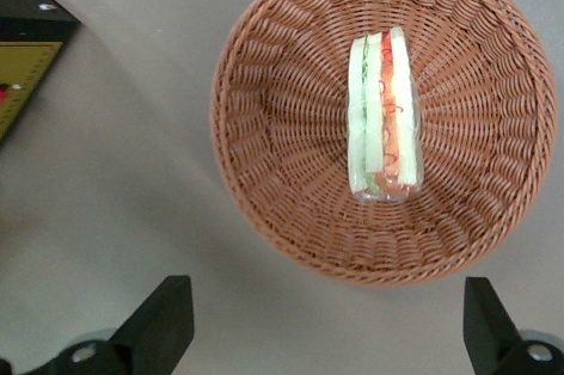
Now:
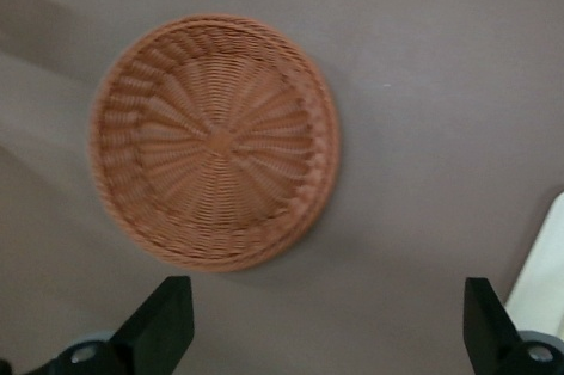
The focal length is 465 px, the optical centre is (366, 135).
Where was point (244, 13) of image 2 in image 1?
out of view
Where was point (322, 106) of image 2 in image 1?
[540, 130]
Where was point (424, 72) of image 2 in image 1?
out of view
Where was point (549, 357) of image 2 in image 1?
on the gripper
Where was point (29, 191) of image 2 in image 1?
[116, 97]
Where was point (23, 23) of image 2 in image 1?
out of view
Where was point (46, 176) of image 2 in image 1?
[140, 85]
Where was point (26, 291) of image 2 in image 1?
[91, 211]
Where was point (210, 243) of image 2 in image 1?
[331, 238]
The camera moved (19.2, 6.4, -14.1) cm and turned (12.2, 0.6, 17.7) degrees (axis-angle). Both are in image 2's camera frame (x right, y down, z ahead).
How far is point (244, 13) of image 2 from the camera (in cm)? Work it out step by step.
Match in image 1: out of view, so can't triangulate
Depth ≈ 57.7 cm
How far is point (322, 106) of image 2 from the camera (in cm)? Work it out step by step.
Match in image 1: (540, 130)
Lens distortion: small
Corrected for the turn = (540, 130) rotated by (-12.2, -0.6, -17.7) degrees = (541, 176)
Disparity in x = 541 − 322 = 219 px
Pixels from centre = 541 − 366 = 175 px
Depth = (focal length × move right − pixels from centre × move ahead) / disparity = (465 × 19.2 − 175 × (-14.1)) / 219 = (8928 − (-2467.5)) / 219 = 11395.5 / 219 = 52.0 cm
